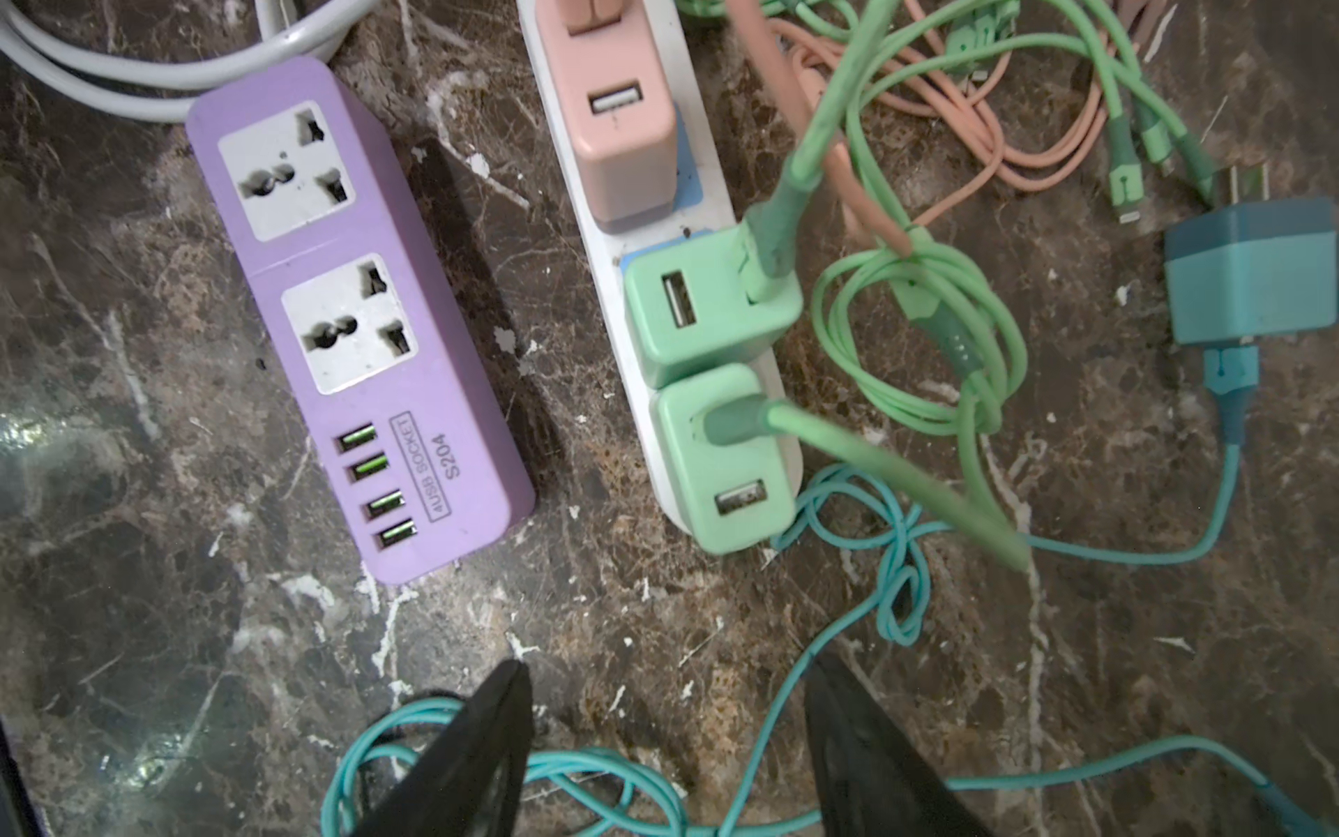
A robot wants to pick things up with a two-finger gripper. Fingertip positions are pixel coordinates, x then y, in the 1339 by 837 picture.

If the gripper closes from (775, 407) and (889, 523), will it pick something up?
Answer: No

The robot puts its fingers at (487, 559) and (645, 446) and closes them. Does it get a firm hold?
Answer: No

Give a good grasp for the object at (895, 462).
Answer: [[822, 541], [882, 407]]

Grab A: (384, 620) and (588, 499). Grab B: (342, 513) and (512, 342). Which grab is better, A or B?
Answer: B

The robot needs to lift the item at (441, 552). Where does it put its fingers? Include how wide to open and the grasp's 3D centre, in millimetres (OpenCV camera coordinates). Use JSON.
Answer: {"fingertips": [[283, 380], [487, 271]], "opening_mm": 82, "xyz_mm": [-104, -30, 172]}

